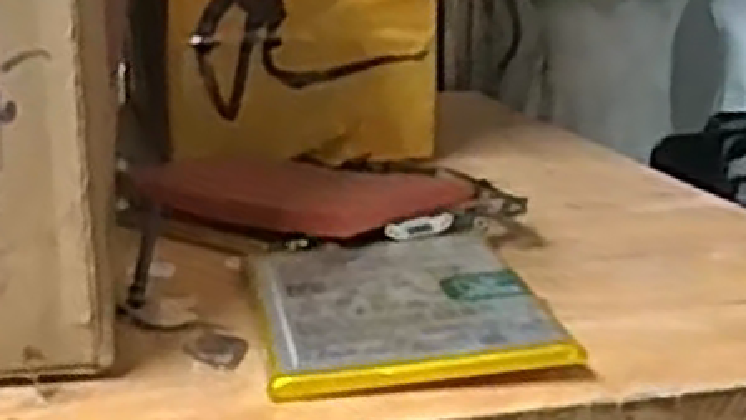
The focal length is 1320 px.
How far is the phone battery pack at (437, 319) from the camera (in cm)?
31.2
